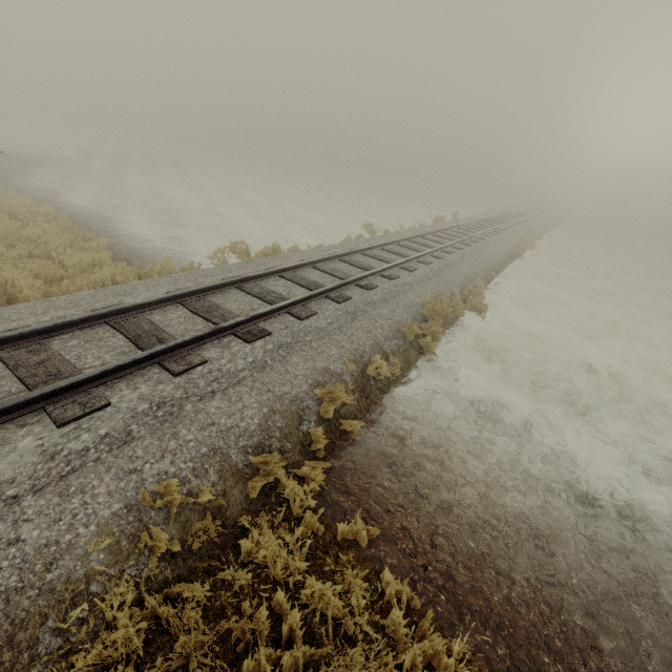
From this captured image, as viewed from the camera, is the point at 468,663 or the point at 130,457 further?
the point at 130,457

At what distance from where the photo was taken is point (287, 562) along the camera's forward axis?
11.3 ft

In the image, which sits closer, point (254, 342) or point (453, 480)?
point (453, 480)

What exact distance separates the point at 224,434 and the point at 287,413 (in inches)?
37.3

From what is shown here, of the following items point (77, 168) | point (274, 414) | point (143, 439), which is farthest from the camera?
point (77, 168)

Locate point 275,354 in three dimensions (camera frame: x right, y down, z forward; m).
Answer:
(-1.06, 0.32, 5.91)

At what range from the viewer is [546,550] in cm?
433

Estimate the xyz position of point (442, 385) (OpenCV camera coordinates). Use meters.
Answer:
(2.31, 1.08, 7.30)

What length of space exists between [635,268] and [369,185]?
109 feet

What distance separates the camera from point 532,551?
428cm

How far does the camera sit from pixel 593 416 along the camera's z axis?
7383 mm

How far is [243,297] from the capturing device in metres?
7.46

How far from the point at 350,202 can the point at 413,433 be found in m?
29.7

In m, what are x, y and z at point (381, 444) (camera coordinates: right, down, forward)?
(0.74, 1.75, 5.41)

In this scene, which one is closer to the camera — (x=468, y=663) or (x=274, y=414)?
(x=468, y=663)

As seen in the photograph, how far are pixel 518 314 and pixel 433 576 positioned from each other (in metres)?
11.2

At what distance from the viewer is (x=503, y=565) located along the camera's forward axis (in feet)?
13.3

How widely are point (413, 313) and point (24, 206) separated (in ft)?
45.2

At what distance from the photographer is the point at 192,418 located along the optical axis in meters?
4.44

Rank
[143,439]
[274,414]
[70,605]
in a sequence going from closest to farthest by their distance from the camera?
[70,605]
[143,439]
[274,414]

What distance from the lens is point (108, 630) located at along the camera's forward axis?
2820 millimetres
